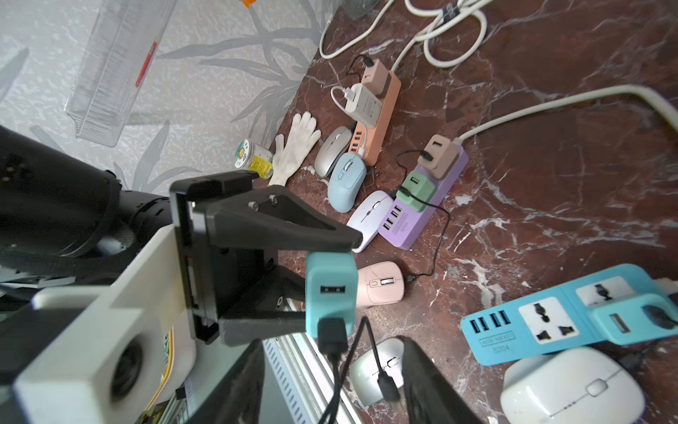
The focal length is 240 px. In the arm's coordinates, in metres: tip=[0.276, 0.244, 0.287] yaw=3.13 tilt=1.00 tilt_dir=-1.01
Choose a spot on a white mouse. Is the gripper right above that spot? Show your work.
White mouse: pixel (368, 215)
Where the gripper would land: (472, 318)
Offset right in the image ≈ -0.133 m
Offset up in the image ≈ 0.144 m
Image right, in the arm's axes = (cos(yaw), sin(yaw)) = (cos(3.13), sin(3.13)) = (-1.000, 0.012)
Image up, in the arm's axes = (-sin(yaw), cos(yaw)) = (-0.012, -1.000)
Move = offset right × image right + offset up × image up = -0.133 × (-1.000, 0.012) + 0.144 × (-0.012, -1.000) = (0.131, -0.146) m
Target = tip + move = (0.276, 0.244) + (0.131, -0.146) = (0.407, 0.098) m
Distance to move = √(0.131² + (-0.146)²) = 0.196 m
Lined up (within 0.02 m)? 0.196 ≥ 0.02, so no
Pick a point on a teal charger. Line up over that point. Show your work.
Teal charger: pixel (330, 267)
Where the gripper would land: (472, 318)
Offset right in the image ≈ -0.008 m
Offset up in the image ≈ 0.032 m
Image right, in the arm's axes = (cos(yaw), sin(yaw)) = (cos(3.13), sin(3.13)) = (-1.000, 0.012)
Image up, in the arm's axes = (-sin(yaw), cos(yaw)) = (-0.012, -1.000)
Move = offset right × image right + offset up × image up = -0.008 × (-1.000, 0.012) + 0.032 × (-0.012, -1.000) = (0.008, -0.032) m
Target = tip + move = (0.276, 0.244) + (0.008, -0.032) = (0.284, 0.212) m
Distance to move = √(0.008² + (-0.032)²) = 0.033 m
Already lined up (within 0.02 m)? 0.033 ≥ 0.02, so no
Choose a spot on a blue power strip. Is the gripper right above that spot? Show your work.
Blue power strip: pixel (545, 329)
Where the gripper would land: (472, 318)
Offset right in the image ≈ 0.063 m
Offset up in the image ≈ -0.005 m
Image right, in the arm's axes = (cos(yaw), sin(yaw)) = (cos(3.13), sin(3.13)) = (-1.000, 0.012)
Image up, in the arm's axes = (-sin(yaw), cos(yaw)) = (-0.012, -1.000)
Move = offset right × image right + offset up × image up = 0.063 × (-1.000, 0.012) + (-0.005) × (-0.012, -1.000) = (-0.063, 0.006) m
Target = tip + move = (0.276, 0.244) + (-0.063, 0.006) = (0.213, 0.250) m
Distance to move = √((-0.063)² + 0.006²) = 0.063 m
Lined up (within 0.02 m)? 0.063 ≥ 0.02, so no
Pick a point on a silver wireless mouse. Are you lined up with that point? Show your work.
Silver wireless mouse: pixel (335, 146)
Where the gripper would land: (472, 318)
Offset right in the image ≈ -0.203 m
Offset up in the image ≈ 0.301 m
Image right, in the arm's axes = (cos(yaw), sin(yaw)) = (cos(3.13), sin(3.13)) = (-1.000, 0.012)
Image up, in the arm's axes = (-sin(yaw), cos(yaw)) = (-0.012, -1.000)
Move = offset right × image right + offset up × image up = -0.203 × (-1.000, 0.012) + 0.301 × (-0.012, -1.000) = (0.199, -0.303) m
Target = tip + move = (0.276, 0.244) + (0.199, -0.303) = (0.475, -0.059) m
Distance to move = √(0.199² + (-0.303)²) = 0.363 m
Lined up (within 0.02 m)? 0.363 ≥ 0.02, so no
